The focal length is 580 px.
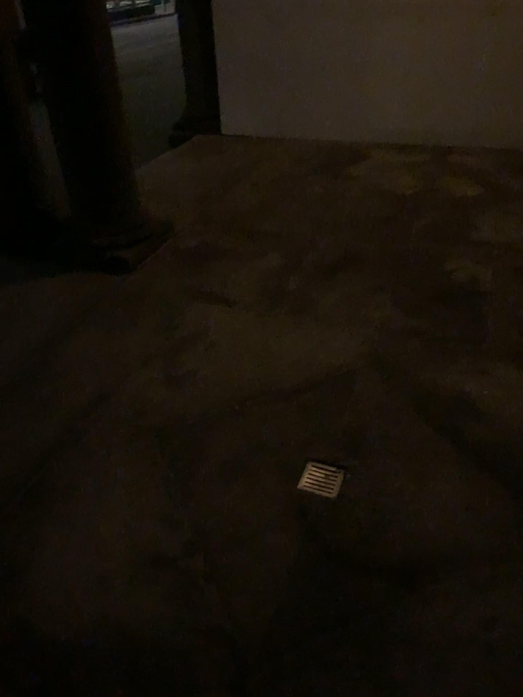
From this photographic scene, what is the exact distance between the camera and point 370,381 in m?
2.47

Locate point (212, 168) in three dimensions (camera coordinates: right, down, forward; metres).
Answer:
(-0.41, -1.49, 4.99)

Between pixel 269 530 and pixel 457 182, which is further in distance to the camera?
pixel 457 182

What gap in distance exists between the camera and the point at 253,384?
2.49m

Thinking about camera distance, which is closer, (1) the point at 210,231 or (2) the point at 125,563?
(2) the point at 125,563

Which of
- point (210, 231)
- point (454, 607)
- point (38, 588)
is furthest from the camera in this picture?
point (210, 231)

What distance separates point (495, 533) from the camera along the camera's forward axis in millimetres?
1802

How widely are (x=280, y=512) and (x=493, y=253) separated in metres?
2.27

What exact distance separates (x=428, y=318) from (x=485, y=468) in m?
1.00

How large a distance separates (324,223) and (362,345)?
4.79 feet

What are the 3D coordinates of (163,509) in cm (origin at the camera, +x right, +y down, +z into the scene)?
(-33, 57, 194)

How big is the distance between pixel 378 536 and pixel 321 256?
2.03 metres

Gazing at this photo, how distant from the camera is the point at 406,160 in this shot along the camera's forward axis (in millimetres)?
4984

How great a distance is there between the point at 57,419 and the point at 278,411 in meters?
0.90

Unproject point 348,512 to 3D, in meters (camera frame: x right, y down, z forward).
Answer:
(0.29, 0.56, 1.90)

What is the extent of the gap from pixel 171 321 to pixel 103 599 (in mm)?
1531

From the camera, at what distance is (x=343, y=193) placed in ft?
14.3

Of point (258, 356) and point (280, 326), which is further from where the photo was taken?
point (280, 326)

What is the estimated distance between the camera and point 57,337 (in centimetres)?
286

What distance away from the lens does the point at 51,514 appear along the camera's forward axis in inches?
76.2

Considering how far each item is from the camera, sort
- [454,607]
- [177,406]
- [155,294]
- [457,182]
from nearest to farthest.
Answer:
[454,607], [177,406], [155,294], [457,182]

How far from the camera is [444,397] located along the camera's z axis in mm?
2354

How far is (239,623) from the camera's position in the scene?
1584 mm
